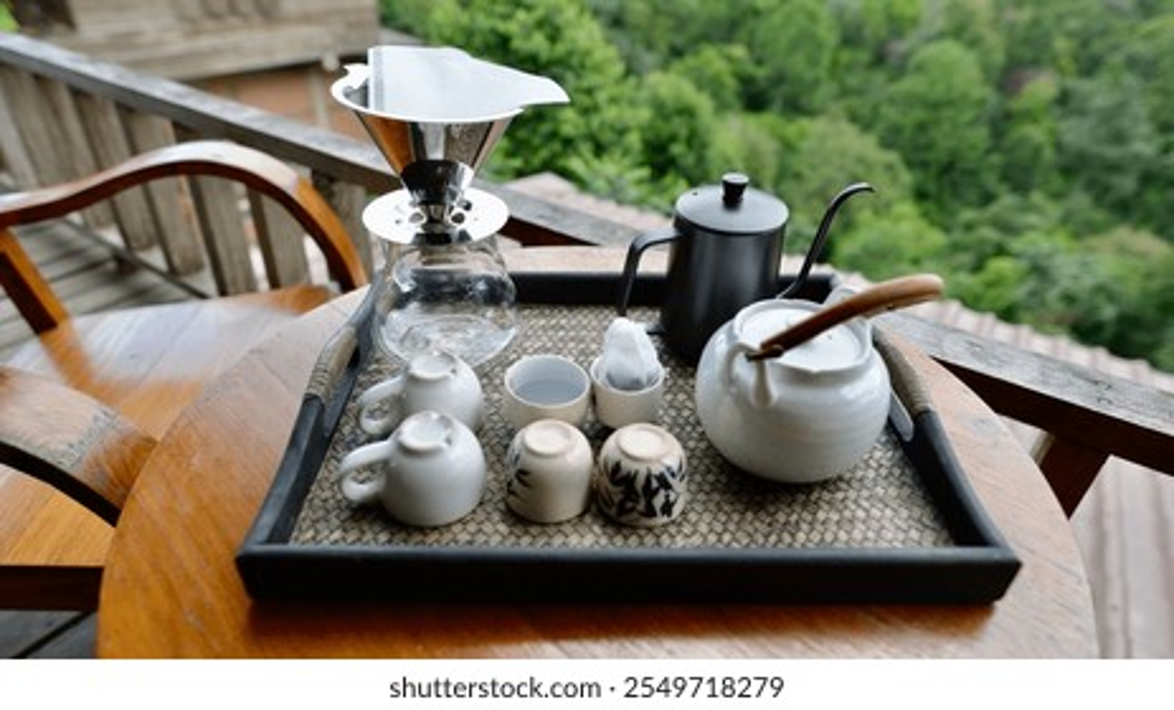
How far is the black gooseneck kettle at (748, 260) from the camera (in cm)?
77.3
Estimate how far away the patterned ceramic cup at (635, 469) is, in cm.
62.1
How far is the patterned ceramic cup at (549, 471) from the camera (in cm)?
62.0
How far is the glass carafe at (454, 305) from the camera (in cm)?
93.8
